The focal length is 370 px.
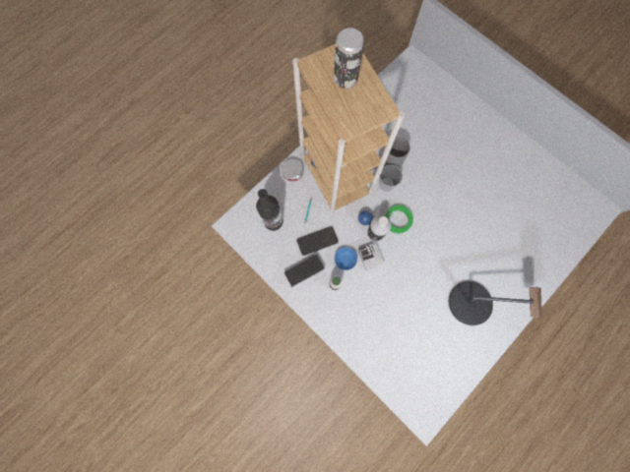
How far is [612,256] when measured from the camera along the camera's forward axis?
2.143 meters

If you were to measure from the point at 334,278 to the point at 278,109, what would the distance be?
1532 millimetres

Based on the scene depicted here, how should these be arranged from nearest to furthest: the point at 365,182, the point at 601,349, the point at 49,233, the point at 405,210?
the point at 365,182 → the point at 405,210 → the point at 601,349 → the point at 49,233

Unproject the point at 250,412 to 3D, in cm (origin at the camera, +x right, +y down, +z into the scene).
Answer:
(-34.0, 93.1, 194.3)

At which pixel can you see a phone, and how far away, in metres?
(317,241), 1.374 metres

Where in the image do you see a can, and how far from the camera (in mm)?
(292, 169), 1416 mm

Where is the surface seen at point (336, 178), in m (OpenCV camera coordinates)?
(0.062, -0.168, 1.078)

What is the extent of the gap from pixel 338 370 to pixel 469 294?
0.952 metres

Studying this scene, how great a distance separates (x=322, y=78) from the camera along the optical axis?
92.2 centimetres

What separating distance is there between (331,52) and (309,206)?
0.591 meters

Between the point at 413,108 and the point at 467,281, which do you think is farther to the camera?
the point at 413,108

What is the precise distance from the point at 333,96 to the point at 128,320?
1.780 m

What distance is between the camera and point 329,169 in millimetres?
1150

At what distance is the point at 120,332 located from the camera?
2044mm

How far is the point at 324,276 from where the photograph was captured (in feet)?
4.429

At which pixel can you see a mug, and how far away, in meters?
[398,150], 1.457 meters

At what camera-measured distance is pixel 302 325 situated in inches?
80.72

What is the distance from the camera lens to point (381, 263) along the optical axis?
133.3 centimetres

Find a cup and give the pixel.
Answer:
(390, 178)

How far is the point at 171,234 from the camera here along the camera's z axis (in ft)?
7.154

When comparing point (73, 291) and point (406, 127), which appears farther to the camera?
point (73, 291)
